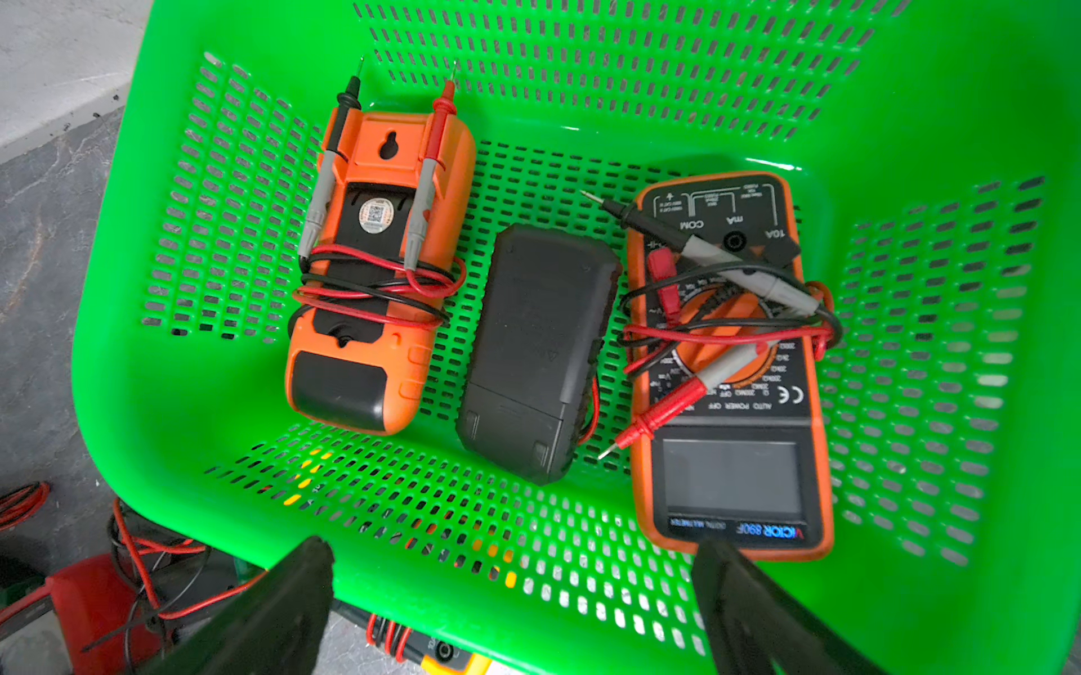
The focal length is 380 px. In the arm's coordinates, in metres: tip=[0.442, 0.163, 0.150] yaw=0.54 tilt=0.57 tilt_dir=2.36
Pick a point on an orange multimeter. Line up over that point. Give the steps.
Orange multimeter: pixel (366, 322)
Spot straight below the gripper: (553, 465)
Error right in the image ~ -0.096 m
Error up in the image ~ 0.067 m
Image right, in the arm's axes = (cos(yaw), sin(yaw)) = (cos(0.54), sin(0.54)) = (0.858, 0.514)
Image up, in the arm's axes = (-sin(yaw), cos(yaw)) = (-0.514, 0.858)
Move = error right * image right + error up * image up = -0.096 * (0.858, 0.514) + 0.067 * (-0.514, 0.858) = (-0.117, 0.008) m
New position = tip + move = (0.442, 0.163) + (-0.117, 0.008) = (0.325, 0.171) m
Length of the move = sqrt((-0.117)**2 + 0.008**2) = 0.117 m
Lined up before the move (within 0.02 m)? 0.117 >= 0.02, so no
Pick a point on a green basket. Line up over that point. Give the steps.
Green basket: pixel (910, 111)
Spot straight below the gripper: (553, 465)
Error right in the image ~ 0.155 m
Error up in the image ~ 0.147 m
Image right, in the arm's axes = (cos(yaw), sin(yaw)) = (cos(0.54), sin(0.54)) = (0.858, 0.514)
Image up, in the arm's axes = (-sin(yaw), cos(yaw)) = (-0.514, 0.858)
Move = error right * image right + error up * image up = 0.155 * (0.858, 0.514) + 0.147 * (-0.514, 0.858) = (0.057, 0.206) m
New position = tip + move = (0.442, 0.163) + (0.057, 0.206) = (0.499, 0.369) m
Length of the move = sqrt(0.057**2 + 0.206**2) = 0.214 m
Lined up before the move (within 0.02 m)? 0.214 >= 0.02, so no
